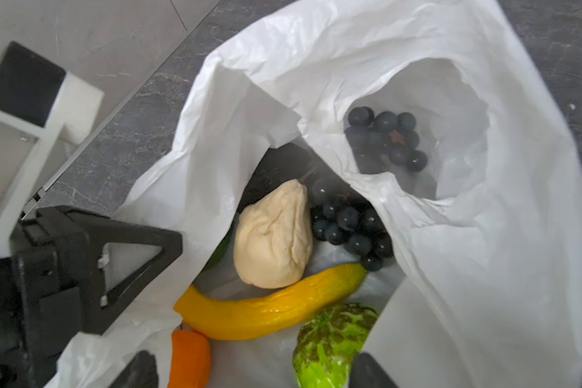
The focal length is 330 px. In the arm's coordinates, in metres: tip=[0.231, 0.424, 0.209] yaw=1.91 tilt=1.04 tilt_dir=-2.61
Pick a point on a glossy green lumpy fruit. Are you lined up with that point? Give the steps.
Glossy green lumpy fruit: pixel (327, 353)
Going straight down, the gripper lands at: (319, 378)
Offset right in the picture ≈ 0.007 m
Offset up in the picture ≈ 0.013 m
Picture right, in the arm's axes = (cos(yaw), sin(yaw)) = (cos(1.91), sin(1.91)) = (-0.333, 0.943)
Picture up, in the arm's axes = (-sin(yaw), cos(yaw)) = (-0.943, -0.333)
Move = offset right · picture right + offset up · picture up = 0.007 · (-0.333, 0.943) + 0.013 · (-0.943, -0.333) = (-0.015, 0.002) m
New position = tip + move = (0.231, 0.424) + (-0.015, 0.002) = (0.216, 0.426) m
Length of the move = √((-0.015)² + 0.002²) = 0.015 m
Lined up (within 0.02 m)? 0.015 < 0.02, so yes
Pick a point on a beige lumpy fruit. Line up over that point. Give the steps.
Beige lumpy fruit: pixel (274, 235)
Going straight down, the gripper lands at: (319, 378)
Offset right in the picture ≈ -0.026 m
Offset up in the picture ≈ 0.093 m
Picture right, in the arm's axes = (cos(yaw), sin(yaw)) = (cos(1.91), sin(1.91)) = (-0.333, 0.943)
Picture up, in the arm's axes = (-sin(yaw), cos(yaw)) = (-0.943, -0.333)
Move = offset right · picture right + offset up · picture up = -0.026 · (-0.333, 0.943) + 0.093 · (-0.943, -0.333) = (-0.079, -0.055) m
New position = tip + move = (0.231, 0.424) + (-0.079, -0.055) = (0.152, 0.369) m
Length of the move = √((-0.079)² + (-0.055)²) = 0.096 m
Lined up before moving (within 0.02 m)? 0.096 ≥ 0.02, so no
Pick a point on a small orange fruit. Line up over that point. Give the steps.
Small orange fruit: pixel (187, 364)
Going straight down, the gripper lands at: (319, 378)
Offset right in the picture ≈ -0.107 m
Offset up in the picture ≈ 0.012 m
Picture right, in the arm's axes = (cos(yaw), sin(yaw)) = (cos(1.91), sin(1.91)) = (-0.333, 0.943)
Picture up, in the arm's axes = (-sin(yaw), cos(yaw)) = (-0.943, -0.333)
Move = offset right · picture right + offset up · picture up = -0.107 · (-0.333, 0.943) + 0.012 · (-0.943, -0.333) = (0.024, -0.105) m
New position = tip + move = (0.231, 0.424) + (0.024, -0.105) = (0.255, 0.319) m
Length of the move = √(0.024² + (-0.105)²) = 0.108 m
Lined up before moving (within 0.02 m)? 0.108 ≥ 0.02, so no
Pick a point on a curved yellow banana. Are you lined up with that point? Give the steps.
Curved yellow banana: pixel (273, 303)
Going straight down, the gripper lands at: (319, 378)
Offset right in the picture ≈ -0.037 m
Offset up in the picture ≈ 0.051 m
Picture right, in the arm's axes = (cos(yaw), sin(yaw)) = (cos(1.91), sin(1.91)) = (-0.333, 0.943)
Picture up, in the arm's axes = (-sin(yaw), cos(yaw)) = (-0.943, -0.333)
Move = offset right · picture right + offset up · picture up = -0.037 · (-0.333, 0.943) + 0.051 · (-0.943, -0.333) = (-0.036, -0.052) m
New position = tip + move = (0.231, 0.424) + (-0.036, -0.052) = (0.195, 0.372) m
Length of the move = √((-0.036)² + (-0.052)²) = 0.063 m
Lined up (within 0.02 m)? 0.063 ≥ 0.02, so no
